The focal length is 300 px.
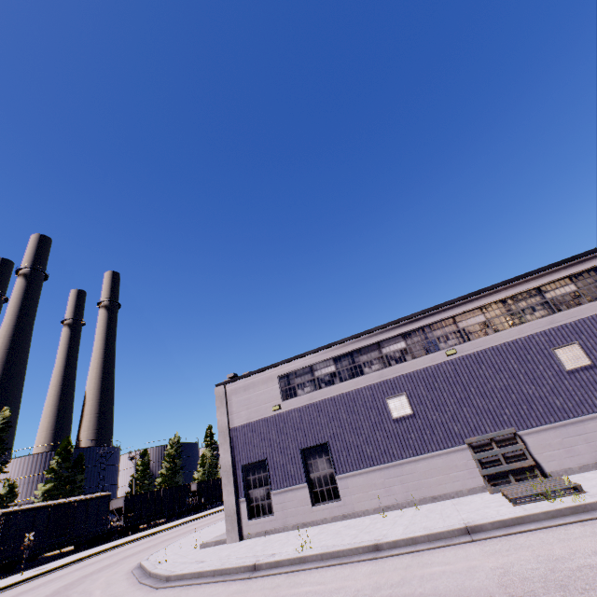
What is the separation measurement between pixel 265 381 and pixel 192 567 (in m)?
8.36

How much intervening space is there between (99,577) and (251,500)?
9.62 meters

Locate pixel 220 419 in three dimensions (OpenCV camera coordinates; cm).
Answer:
(-454, 704, 1741)

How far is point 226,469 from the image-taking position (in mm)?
16109

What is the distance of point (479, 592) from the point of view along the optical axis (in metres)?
5.44

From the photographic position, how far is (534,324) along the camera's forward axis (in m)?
13.4

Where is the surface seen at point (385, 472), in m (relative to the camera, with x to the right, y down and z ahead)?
(3.91, 7.81, 13.40)

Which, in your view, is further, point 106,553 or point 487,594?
point 106,553

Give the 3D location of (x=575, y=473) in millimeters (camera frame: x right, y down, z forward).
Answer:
(10265, 6491, 11078)

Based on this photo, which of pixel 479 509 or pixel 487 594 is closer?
pixel 487 594

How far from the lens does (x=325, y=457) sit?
14.8 m

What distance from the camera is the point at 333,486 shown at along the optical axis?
14.1 m

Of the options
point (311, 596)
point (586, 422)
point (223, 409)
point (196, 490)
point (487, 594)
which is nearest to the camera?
point (487, 594)

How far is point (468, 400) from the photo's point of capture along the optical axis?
1323 cm

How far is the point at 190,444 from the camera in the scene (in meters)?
71.5

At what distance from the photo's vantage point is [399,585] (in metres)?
6.52

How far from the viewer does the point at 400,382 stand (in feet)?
47.9

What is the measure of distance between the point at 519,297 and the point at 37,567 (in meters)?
42.6

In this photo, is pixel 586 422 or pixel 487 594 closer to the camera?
pixel 487 594

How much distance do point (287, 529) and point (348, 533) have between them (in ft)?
14.8

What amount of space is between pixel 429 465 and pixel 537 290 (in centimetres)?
943

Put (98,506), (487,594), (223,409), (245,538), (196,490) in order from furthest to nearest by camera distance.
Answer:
(196,490)
(98,506)
(223,409)
(245,538)
(487,594)

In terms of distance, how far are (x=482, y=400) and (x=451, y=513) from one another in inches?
197
